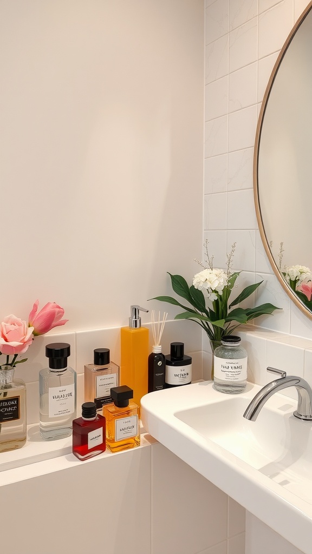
What's the distance from my viewpoint to the clear glass perfume bottle near x=57, y=393?
[1] 0.97 m
[2] 0.51 m
1
Distance of the amber perfume bottle near x=122, y=420 relative to the reed diffuser bottle near x=156, y=355?
[1] 0.17 m
[2] 0.04 m
[3] 0.09 m
1
I need to know which of the red perfume bottle near x=89, y=433 and the reed diffuser bottle near x=156, y=355 is farther from the camera.
[1] the red perfume bottle
[2] the reed diffuser bottle
2
What's the distance from my viewpoint to the artificial plant arrangement near x=215, y=298?
[1] 4.92 m
[2] 2.31 m
[3] 1.09 m
3
Looking at this photo, is the amber perfume bottle near x=122, y=420 or pixel x=228, y=218 farther from where the picture was taken?
[1] pixel x=228, y=218
[2] the amber perfume bottle near x=122, y=420
1
